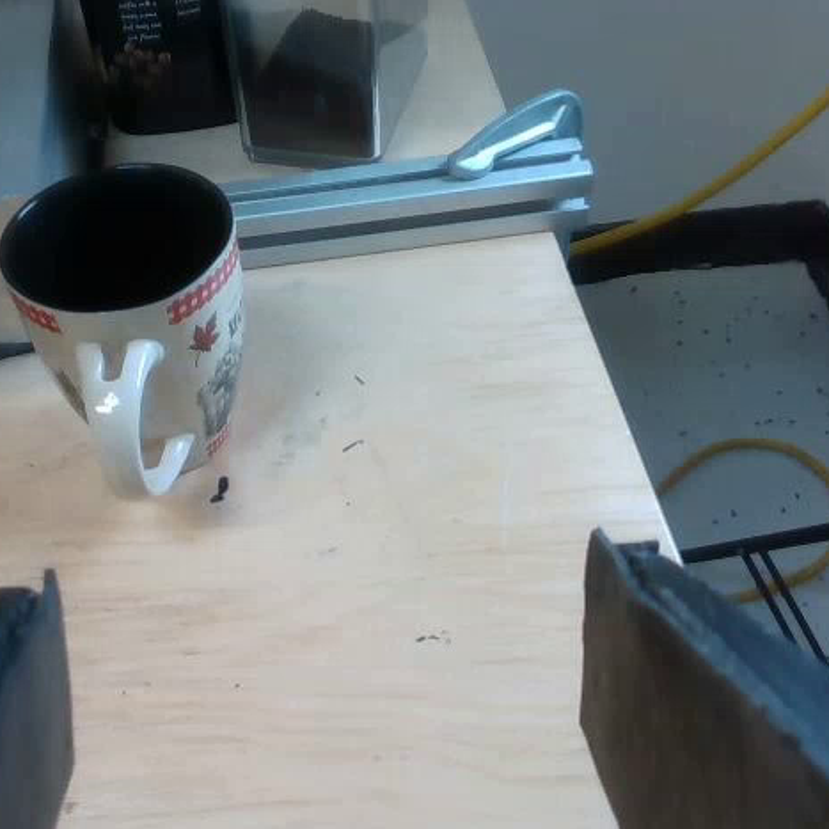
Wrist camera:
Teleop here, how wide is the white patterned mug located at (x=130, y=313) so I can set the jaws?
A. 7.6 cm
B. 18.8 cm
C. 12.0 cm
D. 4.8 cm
A

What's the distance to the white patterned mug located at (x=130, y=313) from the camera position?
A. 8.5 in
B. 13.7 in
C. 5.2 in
B

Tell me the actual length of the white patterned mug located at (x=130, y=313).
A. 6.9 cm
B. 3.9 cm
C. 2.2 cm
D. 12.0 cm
D

